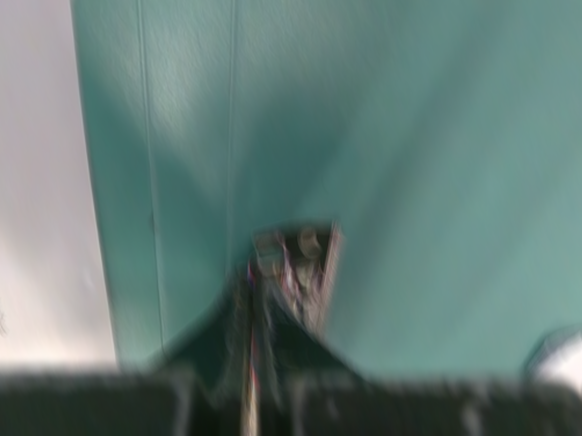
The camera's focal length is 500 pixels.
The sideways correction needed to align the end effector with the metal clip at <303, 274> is 1.5cm right.
